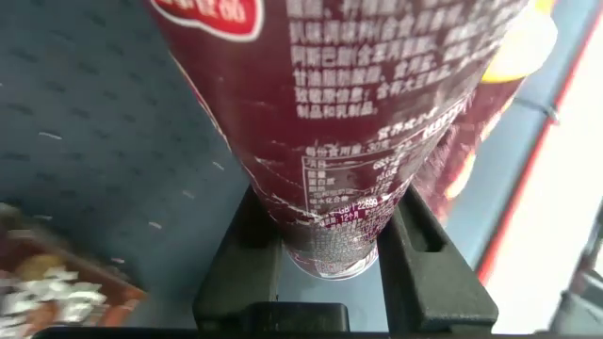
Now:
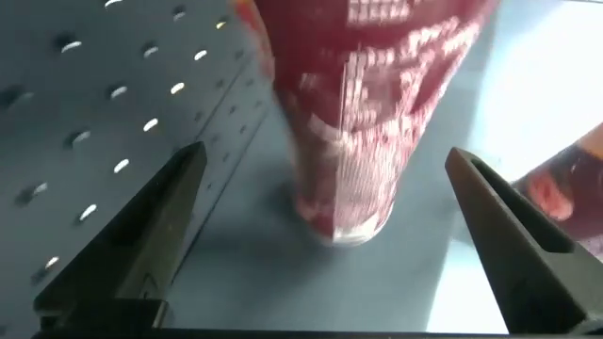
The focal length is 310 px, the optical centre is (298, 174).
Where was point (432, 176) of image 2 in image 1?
hidden
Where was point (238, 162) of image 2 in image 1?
hidden
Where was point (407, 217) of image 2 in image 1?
hidden
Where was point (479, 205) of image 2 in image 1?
on the gripper
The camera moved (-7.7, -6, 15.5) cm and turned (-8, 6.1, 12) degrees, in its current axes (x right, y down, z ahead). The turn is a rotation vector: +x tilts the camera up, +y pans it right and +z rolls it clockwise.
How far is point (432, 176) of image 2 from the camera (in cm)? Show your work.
Same point in image 1: hidden, so can't triangulate
Depth ≈ 21.4 cm
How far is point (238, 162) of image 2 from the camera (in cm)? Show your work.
Same point in image 1: hidden, so can't triangulate
Depth ≈ 23.1 cm
